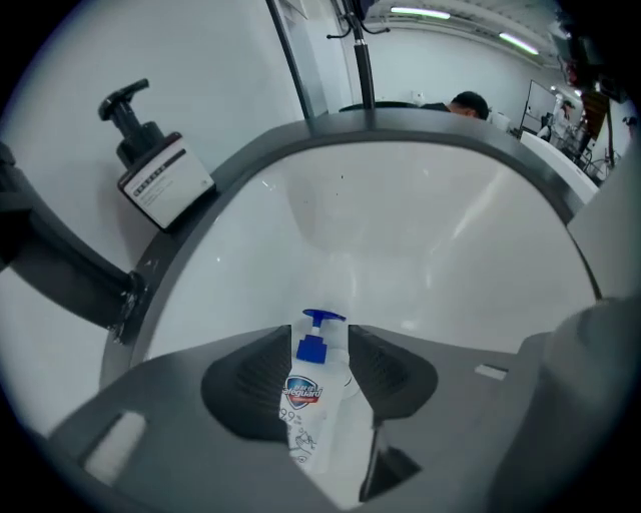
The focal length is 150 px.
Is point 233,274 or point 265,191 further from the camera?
point 265,191

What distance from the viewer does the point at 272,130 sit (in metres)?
0.26

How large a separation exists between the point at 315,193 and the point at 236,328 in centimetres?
16.0

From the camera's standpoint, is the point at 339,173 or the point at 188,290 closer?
the point at 188,290

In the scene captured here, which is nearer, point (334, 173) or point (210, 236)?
point (210, 236)

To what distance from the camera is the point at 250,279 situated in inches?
5.01

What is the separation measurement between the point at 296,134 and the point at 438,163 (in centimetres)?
18.4

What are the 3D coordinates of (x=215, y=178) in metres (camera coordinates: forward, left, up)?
(0.160, 0.137, 0.099)

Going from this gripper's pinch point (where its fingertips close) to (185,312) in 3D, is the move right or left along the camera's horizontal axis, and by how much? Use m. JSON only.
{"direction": "left", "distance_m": 0.103}

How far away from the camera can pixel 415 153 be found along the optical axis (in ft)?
0.39

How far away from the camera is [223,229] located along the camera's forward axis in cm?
11.6

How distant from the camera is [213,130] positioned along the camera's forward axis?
17.1 cm

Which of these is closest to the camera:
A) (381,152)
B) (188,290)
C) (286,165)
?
(188,290)

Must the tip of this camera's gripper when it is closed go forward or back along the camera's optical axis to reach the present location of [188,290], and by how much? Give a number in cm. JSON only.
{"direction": "back", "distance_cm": 2.4}

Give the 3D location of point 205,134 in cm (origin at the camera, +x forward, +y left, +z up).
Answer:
(16.1, 17.8, 18.6)

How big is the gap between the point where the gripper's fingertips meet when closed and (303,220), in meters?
0.13

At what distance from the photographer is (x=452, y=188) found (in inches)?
4.77

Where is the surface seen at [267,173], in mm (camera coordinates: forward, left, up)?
(154, 61, 93)

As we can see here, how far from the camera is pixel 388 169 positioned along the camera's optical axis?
136 mm

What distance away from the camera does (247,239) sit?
13.1 centimetres

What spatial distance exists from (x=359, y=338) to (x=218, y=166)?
29.3 centimetres

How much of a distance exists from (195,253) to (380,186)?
0.18m

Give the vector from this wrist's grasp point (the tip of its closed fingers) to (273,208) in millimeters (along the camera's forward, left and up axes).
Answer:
(49, 61, 105)

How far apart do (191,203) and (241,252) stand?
0.07m

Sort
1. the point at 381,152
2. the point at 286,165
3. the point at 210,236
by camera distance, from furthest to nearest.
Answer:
the point at 286,165
the point at 381,152
the point at 210,236

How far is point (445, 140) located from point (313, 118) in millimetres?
242

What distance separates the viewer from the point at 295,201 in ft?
0.58
